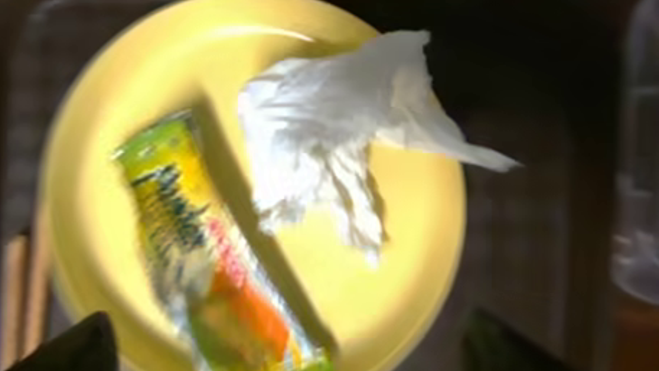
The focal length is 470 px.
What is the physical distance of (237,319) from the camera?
0.702ft

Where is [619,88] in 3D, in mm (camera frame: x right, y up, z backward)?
(129, 44, -223)

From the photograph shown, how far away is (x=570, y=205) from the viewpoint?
0.736 ft

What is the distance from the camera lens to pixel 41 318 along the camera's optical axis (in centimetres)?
22.0

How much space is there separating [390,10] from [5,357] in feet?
0.839

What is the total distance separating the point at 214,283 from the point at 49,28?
0.496 ft

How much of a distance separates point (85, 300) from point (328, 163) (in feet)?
0.428

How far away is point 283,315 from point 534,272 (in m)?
0.117

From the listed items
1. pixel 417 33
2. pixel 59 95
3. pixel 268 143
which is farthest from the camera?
pixel 59 95

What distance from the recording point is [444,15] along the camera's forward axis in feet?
0.729

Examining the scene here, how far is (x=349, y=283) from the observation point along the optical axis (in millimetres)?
221

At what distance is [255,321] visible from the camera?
0.215 meters

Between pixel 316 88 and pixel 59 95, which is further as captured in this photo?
pixel 59 95

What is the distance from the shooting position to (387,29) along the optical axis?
222 millimetres

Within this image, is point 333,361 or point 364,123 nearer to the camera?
point 364,123

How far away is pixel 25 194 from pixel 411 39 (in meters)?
0.197

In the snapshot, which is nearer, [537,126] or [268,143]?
[268,143]

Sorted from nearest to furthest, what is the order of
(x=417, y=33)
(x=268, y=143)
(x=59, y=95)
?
(x=417, y=33) < (x=268, y=143) < (x=59, y=95)

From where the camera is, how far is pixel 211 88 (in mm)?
218

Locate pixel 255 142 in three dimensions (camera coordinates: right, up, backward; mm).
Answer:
(-32, 19, -199)

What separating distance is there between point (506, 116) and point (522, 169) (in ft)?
0.084

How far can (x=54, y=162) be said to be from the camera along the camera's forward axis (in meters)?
0.204

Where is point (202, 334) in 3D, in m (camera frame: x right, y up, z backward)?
(-0.057, -0.067, -0.206)
